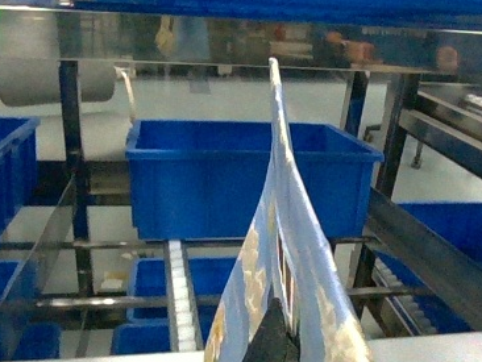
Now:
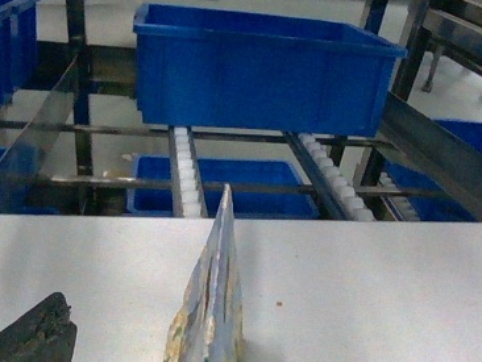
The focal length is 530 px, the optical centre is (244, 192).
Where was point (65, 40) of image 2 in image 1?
[63, 155]
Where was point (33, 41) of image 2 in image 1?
[33, 162]
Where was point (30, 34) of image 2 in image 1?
[31, 157]
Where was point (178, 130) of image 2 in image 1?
[172, 245]
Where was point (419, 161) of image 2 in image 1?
[405, 257]
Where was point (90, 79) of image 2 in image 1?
[88, 193]
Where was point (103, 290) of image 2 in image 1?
out of view
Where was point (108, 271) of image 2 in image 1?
out of view
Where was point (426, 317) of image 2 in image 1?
out of view
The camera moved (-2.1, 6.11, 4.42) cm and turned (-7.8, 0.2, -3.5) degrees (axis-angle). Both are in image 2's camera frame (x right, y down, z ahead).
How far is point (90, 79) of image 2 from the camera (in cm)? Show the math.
Match in image 1: (88, 193)
Lens distortion: small
Corrected for the turn = (88, 193) rotated by (7.8, -0.2, 3.5) degrees = (87, 111)
Shift in y = 111 - 79 = 32 px
Pixels from centre = 111 - 192 = -81 px
Depth = (focal length * move down - pixels from centre * move ahead) / shift = (530 * 6.11 - (-81) * 4.42) / 32 = (3238.3 - (-358.02)) / 32 = 3596.32 / 32 = 112.4 cm
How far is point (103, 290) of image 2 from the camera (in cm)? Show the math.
Match in image 1: out of view, so can't triangulate
Depth by eye: about 43.9 cm
